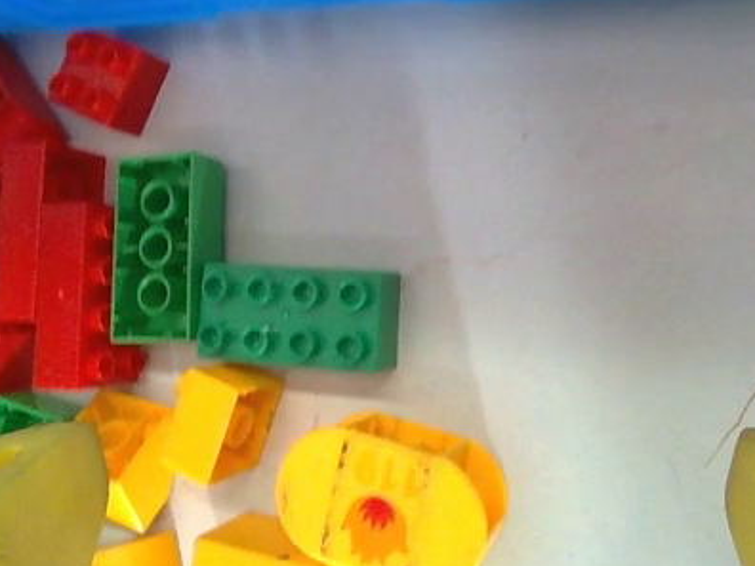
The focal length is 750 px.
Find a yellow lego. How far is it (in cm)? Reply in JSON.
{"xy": [393, 500], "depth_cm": 20.6}
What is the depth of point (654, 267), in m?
0.223
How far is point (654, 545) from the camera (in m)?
0.213
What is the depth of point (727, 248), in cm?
21.8
